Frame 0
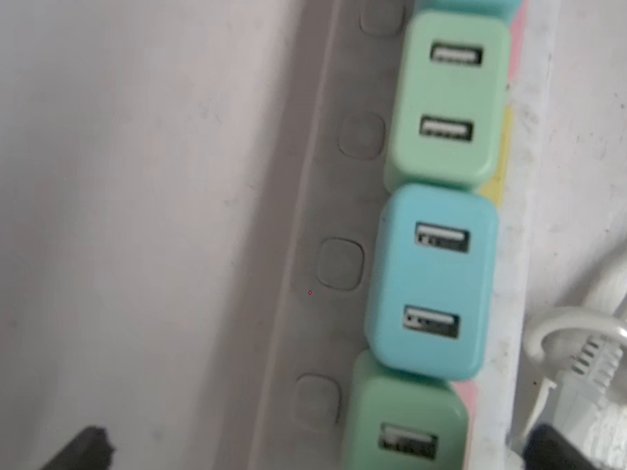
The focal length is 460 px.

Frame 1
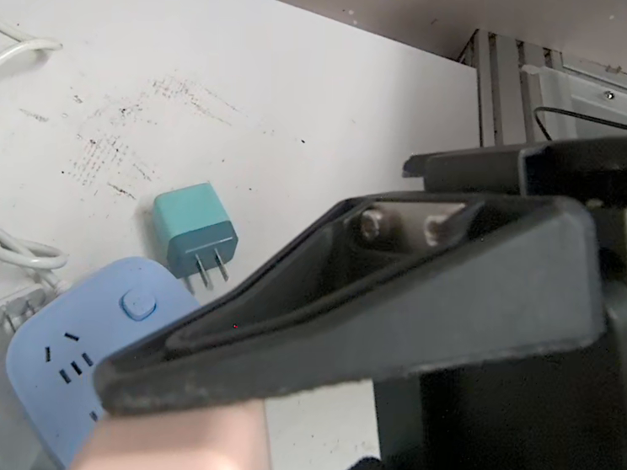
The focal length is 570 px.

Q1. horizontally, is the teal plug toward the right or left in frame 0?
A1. right

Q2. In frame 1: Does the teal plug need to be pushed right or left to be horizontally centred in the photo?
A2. right

